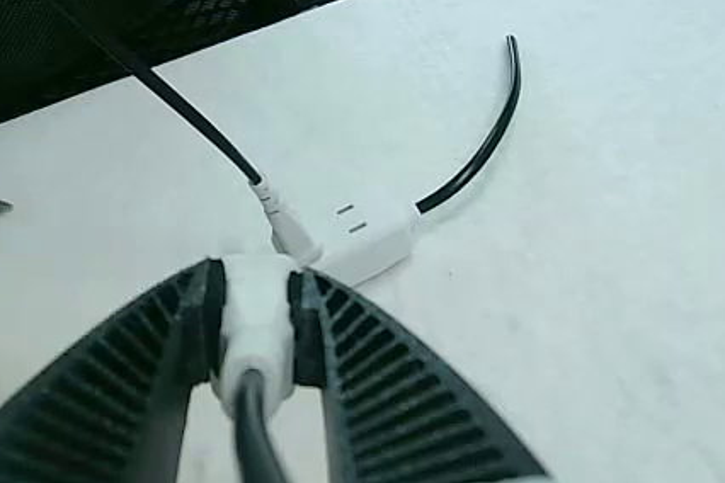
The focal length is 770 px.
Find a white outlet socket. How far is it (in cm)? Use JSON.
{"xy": [371, 240], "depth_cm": 27.8}
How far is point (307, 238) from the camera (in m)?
0.271
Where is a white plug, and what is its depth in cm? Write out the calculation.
Pixel: (256, 342)
Edges: (220, 333), (293, 338)
Apparent span = sqrt((293 - 220)**2 + (338 - 333)**2) = 73 px
Real span ~ 1.1 cm
Distance from the camera = focal length * real span / apparent span = 770 * 1.1 / 73 = 11.6 cm
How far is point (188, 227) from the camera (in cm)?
34.1
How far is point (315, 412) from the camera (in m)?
0.257
